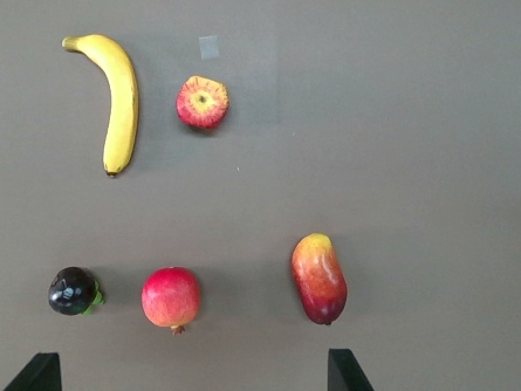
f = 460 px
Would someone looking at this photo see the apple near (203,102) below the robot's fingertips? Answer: No.
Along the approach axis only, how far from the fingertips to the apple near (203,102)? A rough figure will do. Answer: I'd say 40 centimetres.
